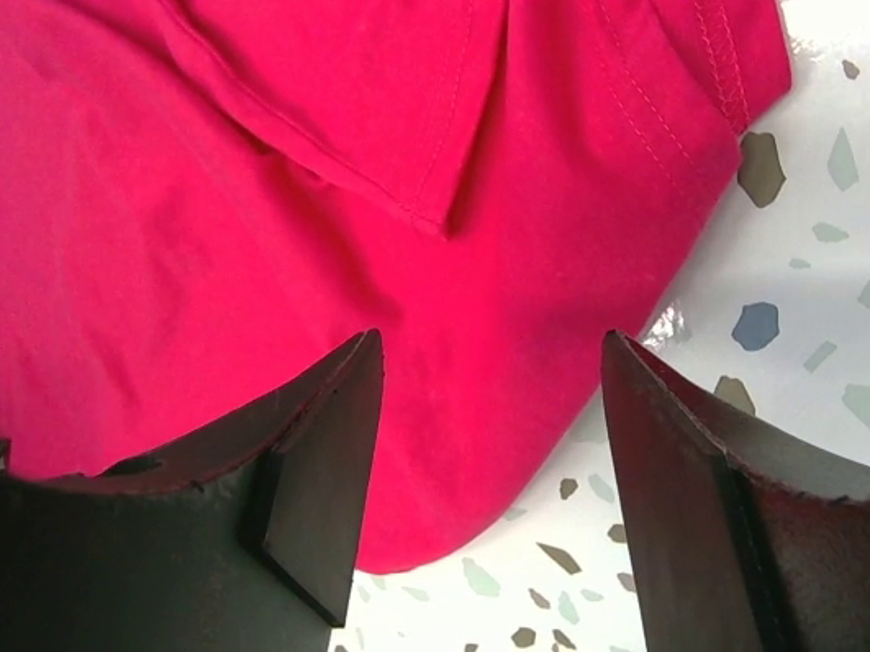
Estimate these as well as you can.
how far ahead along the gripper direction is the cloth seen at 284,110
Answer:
12.6 cm
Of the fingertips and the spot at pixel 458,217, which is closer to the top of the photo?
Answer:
the spot at pixel 458,217
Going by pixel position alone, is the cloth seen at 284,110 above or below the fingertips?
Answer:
above
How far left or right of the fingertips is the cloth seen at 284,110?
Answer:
8.2 cm left
